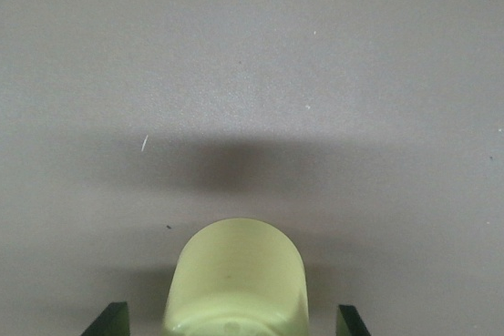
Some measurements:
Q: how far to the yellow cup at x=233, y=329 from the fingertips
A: 4.3 cm.
